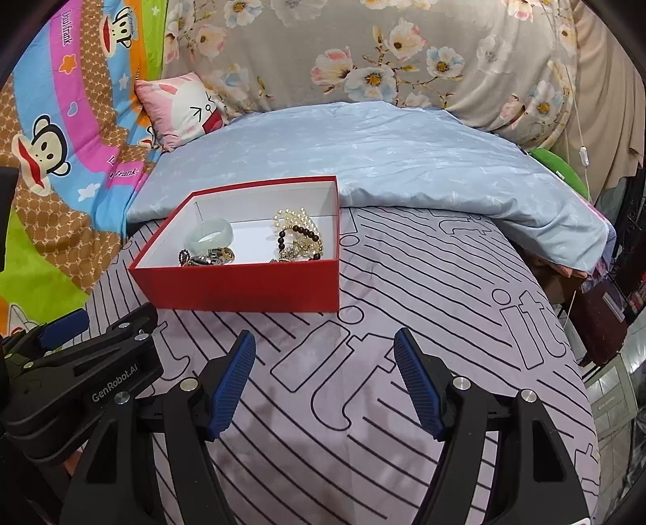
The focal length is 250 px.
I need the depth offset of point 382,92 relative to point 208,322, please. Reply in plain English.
61.8 cm farther.
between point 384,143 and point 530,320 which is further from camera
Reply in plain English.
Point 384,143 is farther.
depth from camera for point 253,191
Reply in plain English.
Somewhere near 34.6 cm.
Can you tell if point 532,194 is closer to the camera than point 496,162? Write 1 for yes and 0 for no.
1
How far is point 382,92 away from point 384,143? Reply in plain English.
My estimate is 56.2 cm.
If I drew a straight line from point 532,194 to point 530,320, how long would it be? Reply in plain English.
About 37.4 cm.
